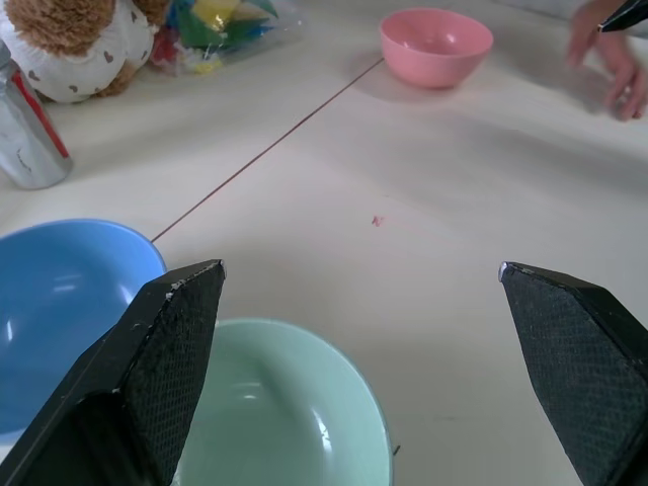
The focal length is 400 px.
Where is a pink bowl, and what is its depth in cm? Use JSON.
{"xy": [436, 45], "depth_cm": 46.5}
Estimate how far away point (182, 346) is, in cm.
7.5
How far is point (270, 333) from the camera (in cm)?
19.4
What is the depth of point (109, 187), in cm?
32.2
